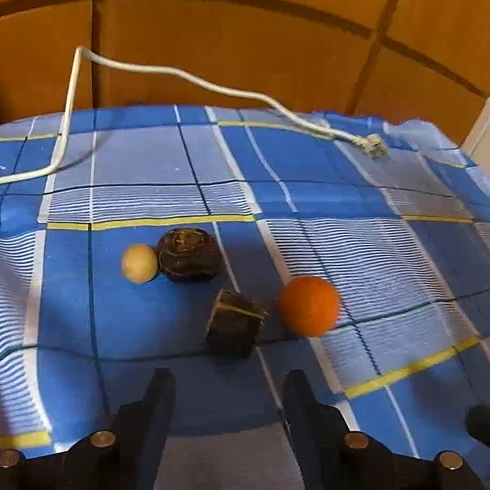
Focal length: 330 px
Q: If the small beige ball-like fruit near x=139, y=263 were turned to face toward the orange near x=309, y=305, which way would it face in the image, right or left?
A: right
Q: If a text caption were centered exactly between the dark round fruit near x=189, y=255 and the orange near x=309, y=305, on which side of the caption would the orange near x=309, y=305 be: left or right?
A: right
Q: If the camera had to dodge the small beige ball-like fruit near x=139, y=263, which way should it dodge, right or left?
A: right
